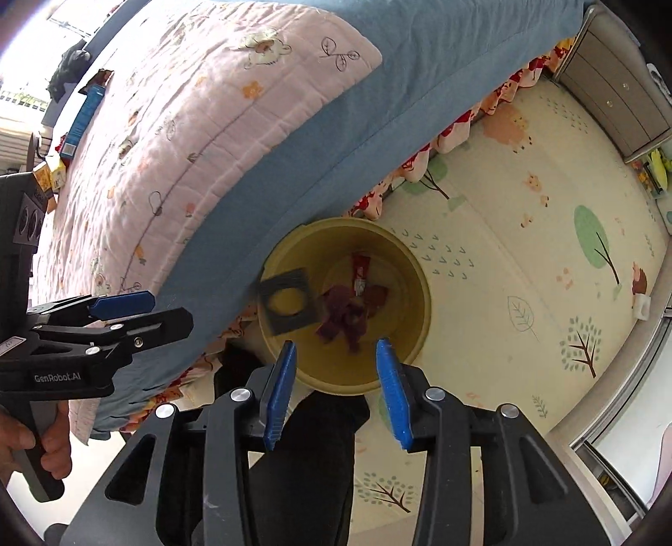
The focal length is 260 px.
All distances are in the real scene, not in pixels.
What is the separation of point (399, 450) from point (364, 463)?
4.66 inches

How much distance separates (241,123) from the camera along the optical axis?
0.580 ft

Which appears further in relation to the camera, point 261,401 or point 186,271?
point 186,271

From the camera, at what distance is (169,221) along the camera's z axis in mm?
205

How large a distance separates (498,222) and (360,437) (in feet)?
2.33

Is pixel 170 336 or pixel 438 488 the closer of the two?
pixel 438 488

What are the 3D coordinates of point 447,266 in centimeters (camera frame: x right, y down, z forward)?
(28.4, -3.9, 60.0)

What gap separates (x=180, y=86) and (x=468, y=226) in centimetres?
65.0

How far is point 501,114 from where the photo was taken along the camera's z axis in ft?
1.75

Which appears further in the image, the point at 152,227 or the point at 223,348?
the point at 223,348

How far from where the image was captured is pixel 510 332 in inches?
21.69

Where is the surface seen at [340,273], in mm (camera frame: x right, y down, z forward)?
(16, -23, 656)

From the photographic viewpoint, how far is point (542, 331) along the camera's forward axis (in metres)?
0.52

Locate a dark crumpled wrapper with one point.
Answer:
(342, 319)

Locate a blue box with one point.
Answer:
[84, 116]

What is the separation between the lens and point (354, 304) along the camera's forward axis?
64.4cm

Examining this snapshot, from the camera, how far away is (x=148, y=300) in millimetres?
177

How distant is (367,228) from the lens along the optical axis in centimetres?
39.6

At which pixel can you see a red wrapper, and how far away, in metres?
(360, 267), 0.642 metres

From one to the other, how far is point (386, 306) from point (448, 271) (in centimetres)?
18.1
